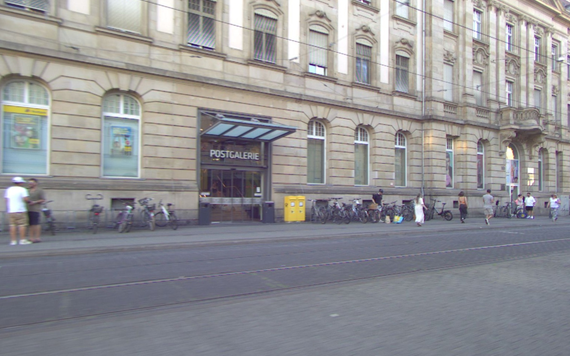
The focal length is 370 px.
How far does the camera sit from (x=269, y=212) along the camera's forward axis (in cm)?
1813

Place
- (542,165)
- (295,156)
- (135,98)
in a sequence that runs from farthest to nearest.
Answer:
1. (542,165)
2. (295,156)
3. (135,98)

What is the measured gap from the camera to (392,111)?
23.3 metres

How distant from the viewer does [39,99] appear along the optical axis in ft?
45.7

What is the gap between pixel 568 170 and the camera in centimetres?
3689

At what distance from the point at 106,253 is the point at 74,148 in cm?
736

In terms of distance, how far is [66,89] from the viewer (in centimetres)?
1401

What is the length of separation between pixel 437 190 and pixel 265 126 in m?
14.1

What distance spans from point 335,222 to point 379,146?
7085 millimetres

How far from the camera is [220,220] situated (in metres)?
17.7

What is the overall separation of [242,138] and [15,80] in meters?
9.39

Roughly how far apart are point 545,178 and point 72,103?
35.3m

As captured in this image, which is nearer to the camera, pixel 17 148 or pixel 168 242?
pixel 168 242

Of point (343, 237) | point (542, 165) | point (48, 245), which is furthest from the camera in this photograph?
point (542, 165)

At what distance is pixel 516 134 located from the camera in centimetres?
2916

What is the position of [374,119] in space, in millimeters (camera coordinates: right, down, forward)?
(5434, -3380, 22754)

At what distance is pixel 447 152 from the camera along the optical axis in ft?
86.3

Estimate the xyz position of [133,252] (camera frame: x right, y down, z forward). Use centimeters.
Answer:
(-361, 171, 867)

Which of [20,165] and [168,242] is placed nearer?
[168,242]

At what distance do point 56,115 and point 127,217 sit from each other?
4715 millimetres

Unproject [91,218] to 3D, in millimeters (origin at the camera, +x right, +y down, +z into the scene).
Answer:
(-6642, 1342, 12424)

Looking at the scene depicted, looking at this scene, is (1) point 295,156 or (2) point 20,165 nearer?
(2) point 20,165

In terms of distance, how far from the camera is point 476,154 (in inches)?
1103
